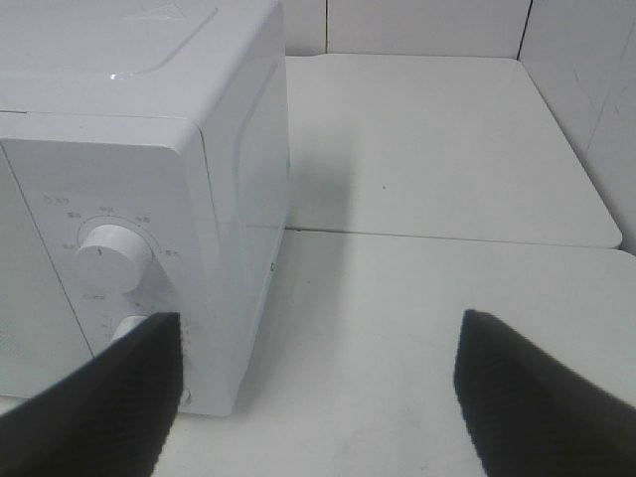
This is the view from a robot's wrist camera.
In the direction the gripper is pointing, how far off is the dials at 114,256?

~142 millimeters

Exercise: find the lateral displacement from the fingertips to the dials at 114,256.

left 105 millimeters

